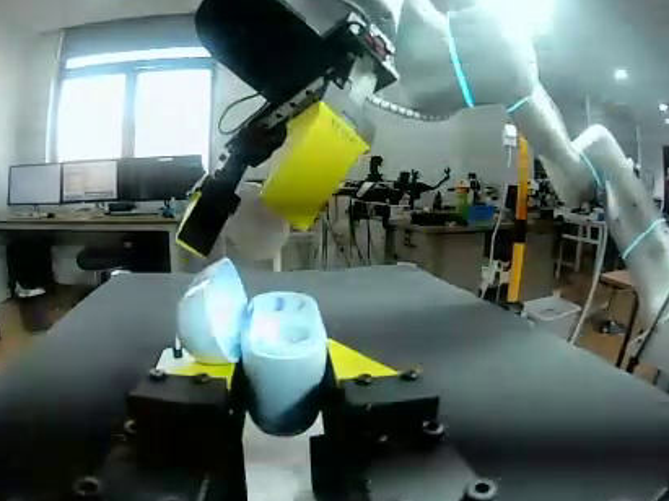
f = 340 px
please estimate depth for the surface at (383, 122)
From the lens, the surface at (383, 122) is about 2.754 metres away.
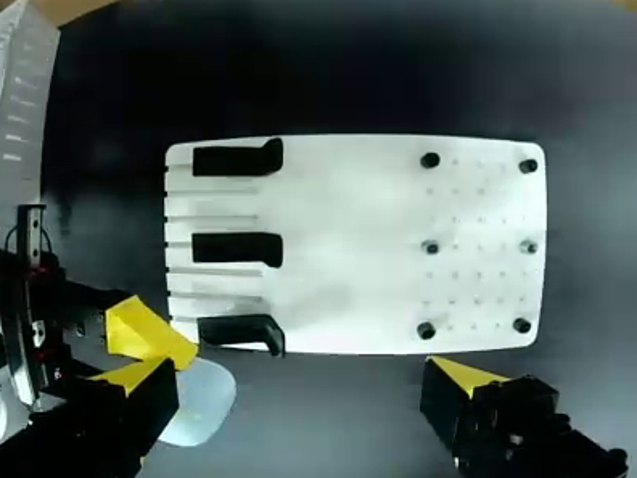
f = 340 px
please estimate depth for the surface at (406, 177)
From the lens, the surface at (406, 177) is about 0.231 metres away.
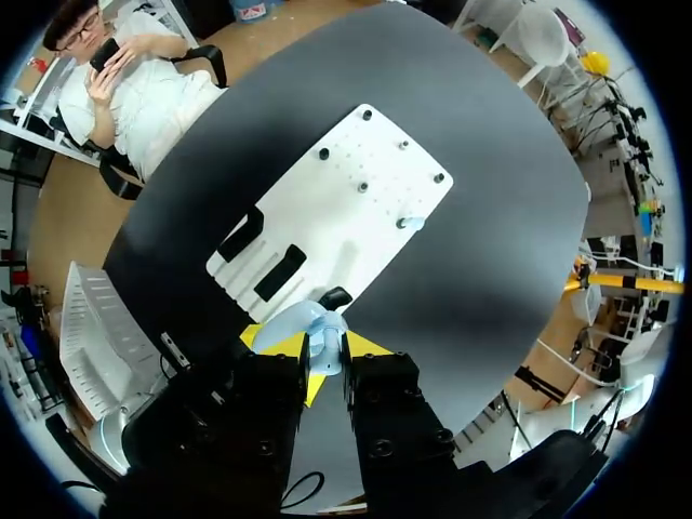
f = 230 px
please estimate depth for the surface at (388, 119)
From the lens, the surface at (388, 119) is about 0.259 metres away.
